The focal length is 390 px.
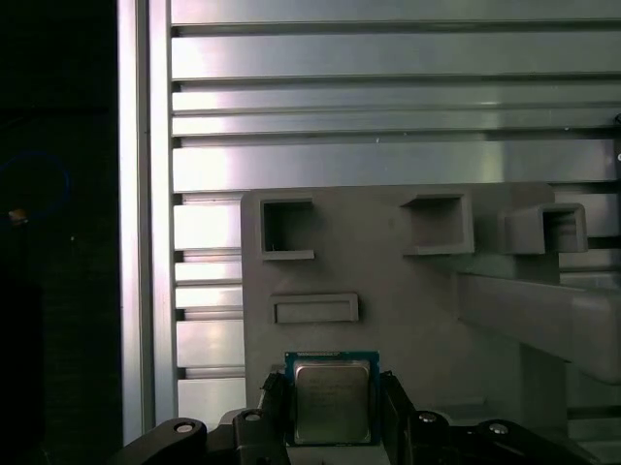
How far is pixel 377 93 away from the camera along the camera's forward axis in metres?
0.272

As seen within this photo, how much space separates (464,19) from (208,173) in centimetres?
21.5

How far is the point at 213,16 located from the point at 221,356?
23.8 cm

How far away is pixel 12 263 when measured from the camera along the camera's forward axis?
3.587 feet

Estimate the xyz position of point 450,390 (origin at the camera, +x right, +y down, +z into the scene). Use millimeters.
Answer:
(94, 104, 257)

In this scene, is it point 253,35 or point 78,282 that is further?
point 78,282

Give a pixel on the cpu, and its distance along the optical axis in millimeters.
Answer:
(332, 401), 142 millimeters

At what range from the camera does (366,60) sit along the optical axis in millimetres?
271

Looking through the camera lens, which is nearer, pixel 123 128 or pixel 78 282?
pixel 123 128

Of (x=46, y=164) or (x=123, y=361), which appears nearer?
(x=123, y=361)

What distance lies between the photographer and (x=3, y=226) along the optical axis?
109.7cm

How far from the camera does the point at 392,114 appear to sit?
0.271 m

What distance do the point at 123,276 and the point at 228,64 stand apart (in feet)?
0.541

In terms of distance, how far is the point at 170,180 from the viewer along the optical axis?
0.873 ft

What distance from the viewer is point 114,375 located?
107.9cm

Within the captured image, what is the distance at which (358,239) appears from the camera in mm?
260

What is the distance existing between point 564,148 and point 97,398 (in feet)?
4.072

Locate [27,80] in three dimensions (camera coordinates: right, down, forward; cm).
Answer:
(-80.3, -44.4, 107.5)
